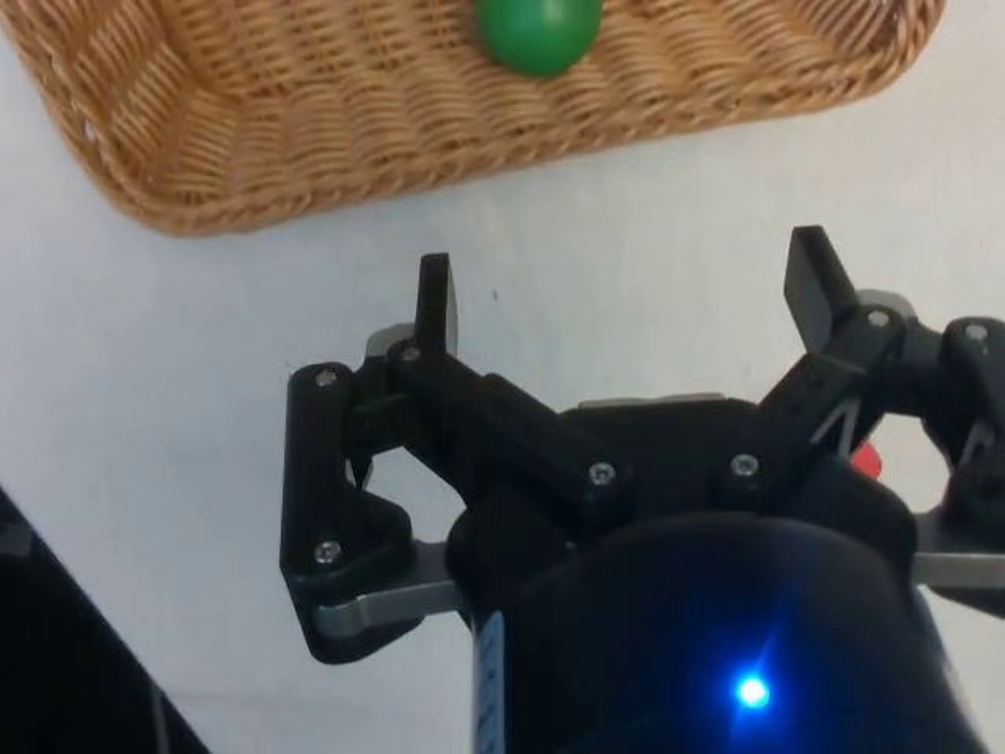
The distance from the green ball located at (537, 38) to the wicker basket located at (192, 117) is 140 millimeters.
